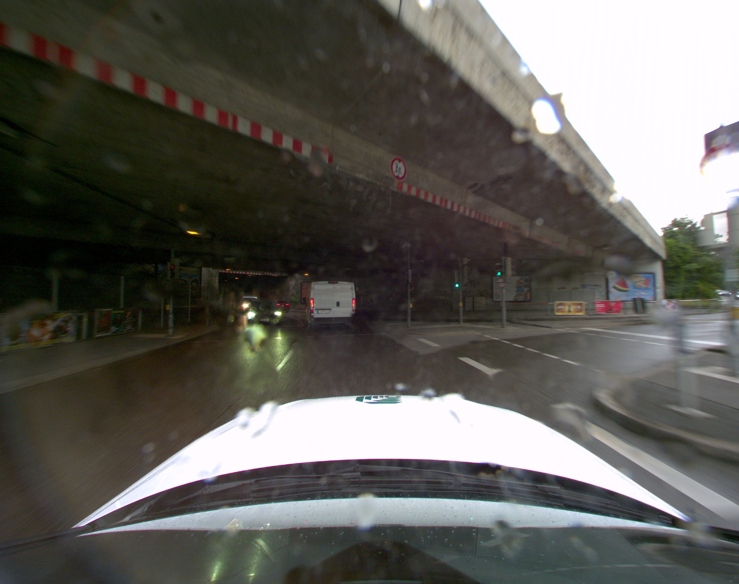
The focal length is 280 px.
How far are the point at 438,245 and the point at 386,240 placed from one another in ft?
10.4

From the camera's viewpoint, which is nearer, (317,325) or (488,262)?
(317,325)

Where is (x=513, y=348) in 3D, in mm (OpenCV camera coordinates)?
(3615, 1503, 7205)

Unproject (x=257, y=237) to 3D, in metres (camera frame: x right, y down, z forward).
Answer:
(-5.77, -2.59, 13.64)

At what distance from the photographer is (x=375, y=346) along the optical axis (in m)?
8.32

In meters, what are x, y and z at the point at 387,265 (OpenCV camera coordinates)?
(1.32, -2.46, 27.69)

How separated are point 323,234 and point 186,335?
22.9 feet

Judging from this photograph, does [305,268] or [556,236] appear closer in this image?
[556,236]

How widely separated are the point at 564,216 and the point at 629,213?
14.7 feet

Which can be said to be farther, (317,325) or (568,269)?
(568,269)

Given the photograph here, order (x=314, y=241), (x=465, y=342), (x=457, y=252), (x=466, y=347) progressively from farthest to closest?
(x=457, y=252)
(x=314, y=241)
(x=465, y=342)
(x=466, y=347)

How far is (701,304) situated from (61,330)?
41940 millimetres

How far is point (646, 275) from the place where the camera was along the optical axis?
2603 centimetres

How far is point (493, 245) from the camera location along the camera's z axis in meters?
14.9

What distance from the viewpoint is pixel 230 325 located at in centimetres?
1589

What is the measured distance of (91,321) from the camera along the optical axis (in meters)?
9.03

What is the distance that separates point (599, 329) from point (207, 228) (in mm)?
16517

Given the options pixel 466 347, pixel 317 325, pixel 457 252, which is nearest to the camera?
pixel 466 347

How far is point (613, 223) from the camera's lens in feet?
47.4

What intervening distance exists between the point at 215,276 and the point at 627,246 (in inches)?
1517

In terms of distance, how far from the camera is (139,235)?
1562 centimetres

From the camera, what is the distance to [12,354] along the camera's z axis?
6.44 metres

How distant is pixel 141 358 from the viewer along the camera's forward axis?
277 inches
